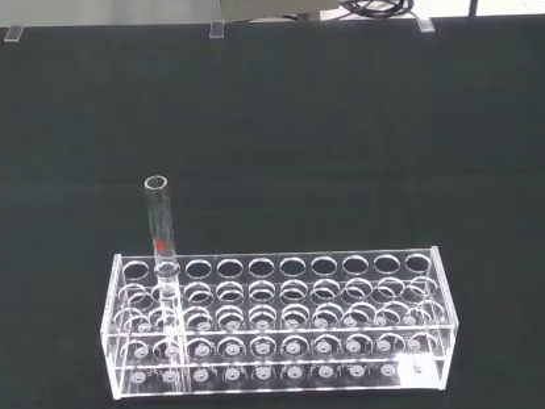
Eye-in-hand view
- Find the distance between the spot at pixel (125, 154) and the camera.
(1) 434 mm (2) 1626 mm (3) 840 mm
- (3)
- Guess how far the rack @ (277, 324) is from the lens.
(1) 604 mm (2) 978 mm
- (1)
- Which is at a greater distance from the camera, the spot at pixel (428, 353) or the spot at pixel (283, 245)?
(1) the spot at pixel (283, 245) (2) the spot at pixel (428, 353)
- (1)
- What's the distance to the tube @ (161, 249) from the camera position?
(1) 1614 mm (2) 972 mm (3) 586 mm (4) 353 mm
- (3)
